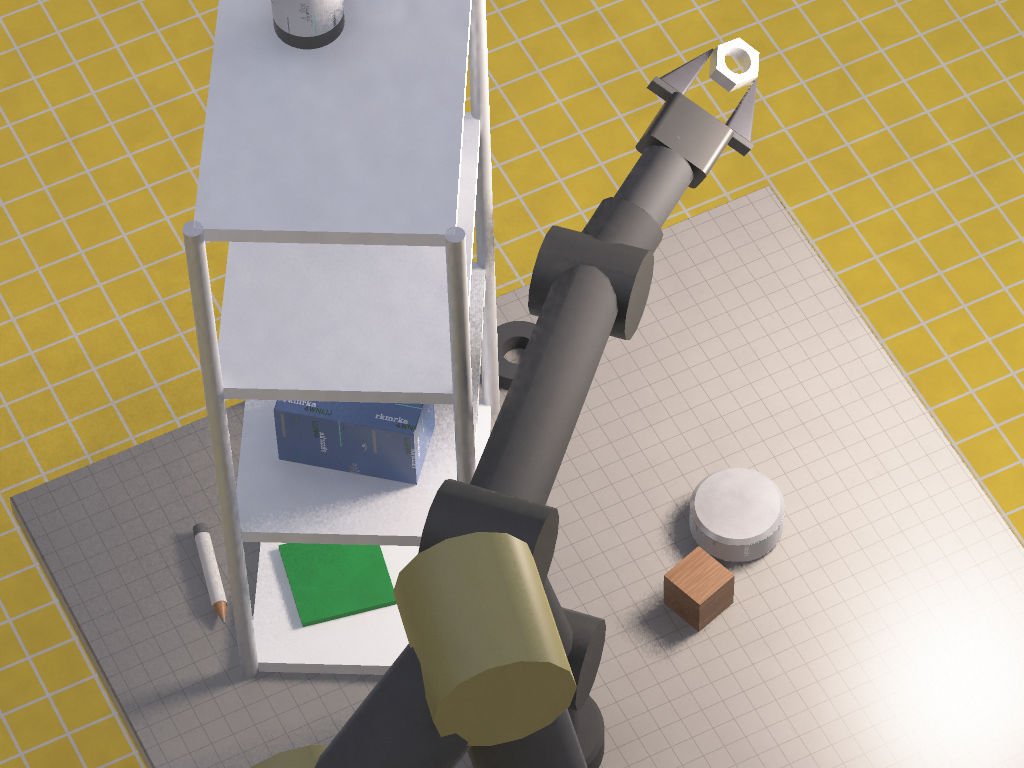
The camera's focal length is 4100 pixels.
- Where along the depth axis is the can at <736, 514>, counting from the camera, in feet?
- roughly 12.1 ft
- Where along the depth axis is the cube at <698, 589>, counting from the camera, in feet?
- roughly 11.9 ft
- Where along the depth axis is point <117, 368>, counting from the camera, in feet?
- roughly 15.7 ft
